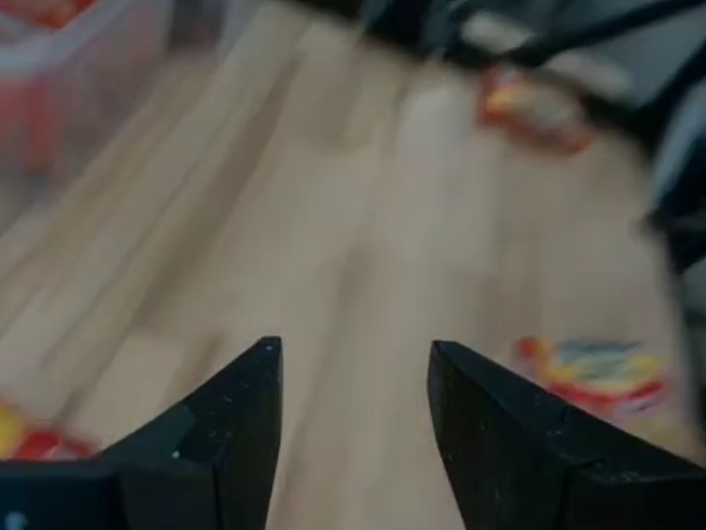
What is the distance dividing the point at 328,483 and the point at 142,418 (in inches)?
5.00

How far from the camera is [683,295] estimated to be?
587 millimetres

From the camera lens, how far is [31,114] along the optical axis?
325 millimetres

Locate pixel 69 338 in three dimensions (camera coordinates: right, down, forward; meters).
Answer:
(-0.191, 0.049, 0.339)

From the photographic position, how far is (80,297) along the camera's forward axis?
359 mm

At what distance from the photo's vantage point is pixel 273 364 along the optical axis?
9.1cm

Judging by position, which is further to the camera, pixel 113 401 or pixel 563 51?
pixel 563 51

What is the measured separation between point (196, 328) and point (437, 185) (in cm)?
30.5

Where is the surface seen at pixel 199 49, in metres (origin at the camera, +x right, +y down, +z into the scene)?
(-0.171, -0.239, 0.577)

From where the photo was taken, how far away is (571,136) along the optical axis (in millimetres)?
656

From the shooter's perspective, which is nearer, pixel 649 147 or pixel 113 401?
pixel 113 401

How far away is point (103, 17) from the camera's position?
1.111ft

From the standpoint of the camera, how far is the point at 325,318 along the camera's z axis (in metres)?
0.42

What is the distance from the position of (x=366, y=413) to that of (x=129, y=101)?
0.36 metres

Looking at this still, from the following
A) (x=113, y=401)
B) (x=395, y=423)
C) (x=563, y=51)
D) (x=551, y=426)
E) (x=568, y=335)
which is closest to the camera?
(x=551, y=426)

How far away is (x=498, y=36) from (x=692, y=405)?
0.57 meters

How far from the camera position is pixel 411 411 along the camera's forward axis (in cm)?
39.4

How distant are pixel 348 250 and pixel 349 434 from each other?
0.545 ft

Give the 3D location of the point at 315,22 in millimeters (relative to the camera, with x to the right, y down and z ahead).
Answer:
(-50, -317, 692)

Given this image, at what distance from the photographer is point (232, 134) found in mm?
511

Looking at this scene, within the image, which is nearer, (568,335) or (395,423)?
(395,423)

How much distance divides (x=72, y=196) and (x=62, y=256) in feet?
0.20

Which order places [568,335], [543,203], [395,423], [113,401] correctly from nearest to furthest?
1. [113,401]
2. [395,423]
3. [568,335]
4. [543,203]
